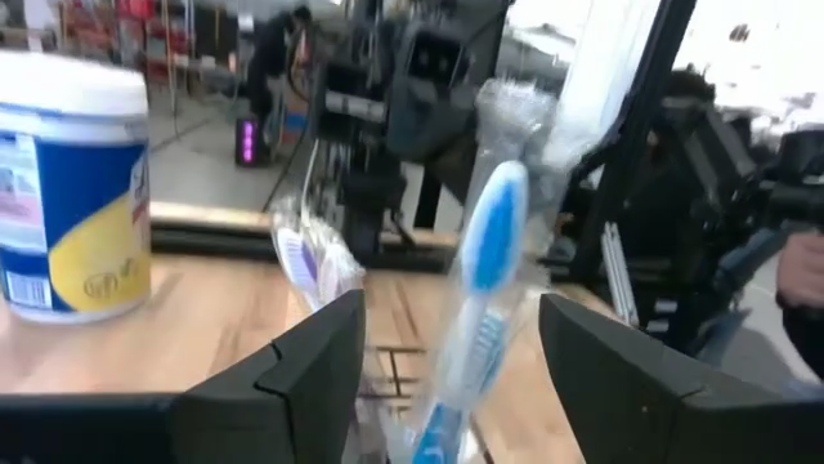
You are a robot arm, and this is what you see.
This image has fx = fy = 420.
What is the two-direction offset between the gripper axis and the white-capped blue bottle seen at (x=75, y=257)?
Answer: Left by 11.4 inches, down by 3.0 inches
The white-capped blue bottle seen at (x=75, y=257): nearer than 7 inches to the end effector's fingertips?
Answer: No
